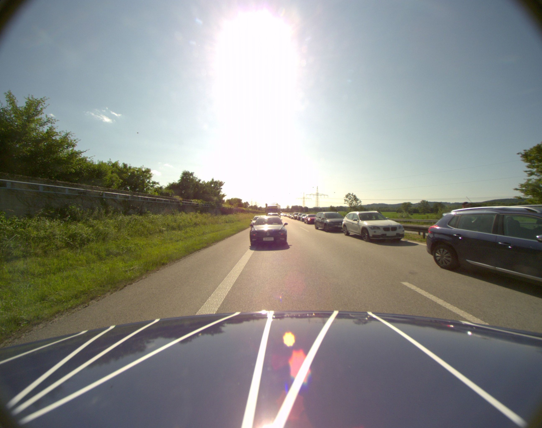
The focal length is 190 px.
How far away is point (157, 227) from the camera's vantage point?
11.8 meters

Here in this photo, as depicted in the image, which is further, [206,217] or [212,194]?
[212,194]

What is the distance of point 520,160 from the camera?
19258mm

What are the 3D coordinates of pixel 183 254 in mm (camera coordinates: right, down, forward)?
(-3787, 1636, 8156)

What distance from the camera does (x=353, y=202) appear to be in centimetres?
6759

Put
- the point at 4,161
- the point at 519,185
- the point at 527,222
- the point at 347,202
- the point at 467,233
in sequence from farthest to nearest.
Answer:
the point at 347,202 → the point at 519,185 → the point at 4,161 → the point at 467,233 → the point at 527,222

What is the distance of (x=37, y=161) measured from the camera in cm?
746

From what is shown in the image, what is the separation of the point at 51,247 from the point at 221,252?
5455 mm

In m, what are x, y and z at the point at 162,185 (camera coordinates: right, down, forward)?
(-12.99, -3.59, 22.68)

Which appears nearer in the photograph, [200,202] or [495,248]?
[495,248]

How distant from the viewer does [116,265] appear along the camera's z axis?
631cm

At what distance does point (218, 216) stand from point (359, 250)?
21486mm

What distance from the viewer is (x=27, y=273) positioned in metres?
5.00

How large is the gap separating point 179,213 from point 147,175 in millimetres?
4021

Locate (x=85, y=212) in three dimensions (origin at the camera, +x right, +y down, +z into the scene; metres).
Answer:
(-8.56, -0.15, 8.74)

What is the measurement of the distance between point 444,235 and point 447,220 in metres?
0.42

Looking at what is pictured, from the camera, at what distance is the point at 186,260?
7.26m

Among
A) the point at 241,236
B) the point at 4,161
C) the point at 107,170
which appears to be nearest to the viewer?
the point at 4,161

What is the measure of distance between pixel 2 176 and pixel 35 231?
3.00m

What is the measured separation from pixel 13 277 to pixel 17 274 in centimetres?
12

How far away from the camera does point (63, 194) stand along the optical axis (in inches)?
309

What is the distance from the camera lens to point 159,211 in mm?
14322

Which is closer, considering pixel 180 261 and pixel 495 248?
pixel 495 248
